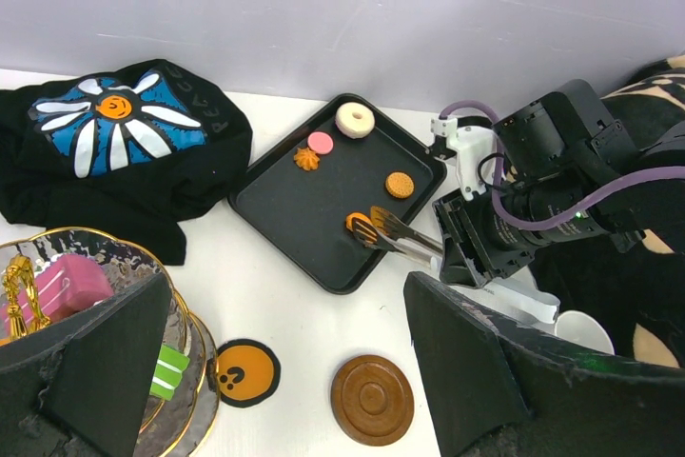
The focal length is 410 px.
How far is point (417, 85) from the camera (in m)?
0.739
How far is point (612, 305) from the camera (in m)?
0.571
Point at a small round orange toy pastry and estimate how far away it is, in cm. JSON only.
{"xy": [399, 181], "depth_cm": 69.1}
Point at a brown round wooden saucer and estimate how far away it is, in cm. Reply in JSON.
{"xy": [370, 390], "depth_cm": 52.5}
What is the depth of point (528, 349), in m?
0.078
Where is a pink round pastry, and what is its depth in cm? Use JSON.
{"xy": [320, 142], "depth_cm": 69.9}
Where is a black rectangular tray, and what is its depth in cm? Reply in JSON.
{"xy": [295, 202], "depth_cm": 64.0}
